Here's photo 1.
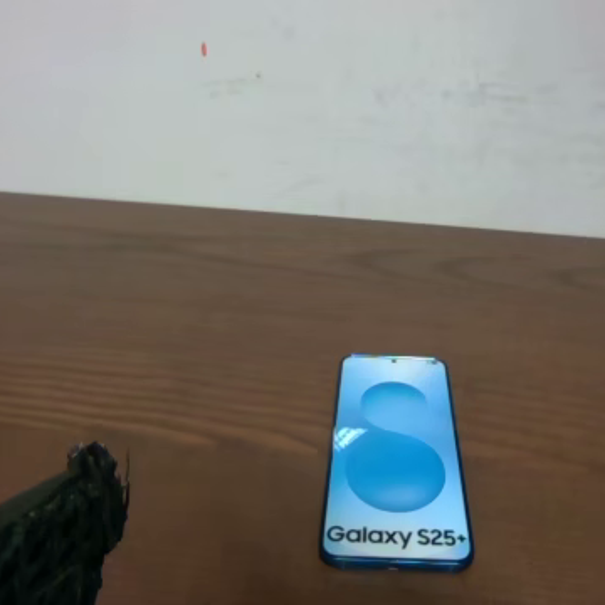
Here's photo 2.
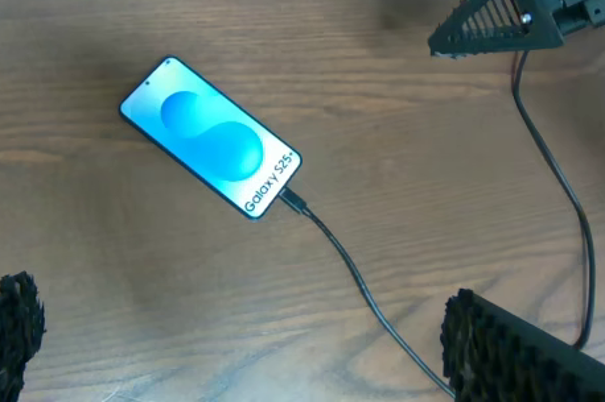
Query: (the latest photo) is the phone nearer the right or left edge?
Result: Left
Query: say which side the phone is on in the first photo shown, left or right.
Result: Right
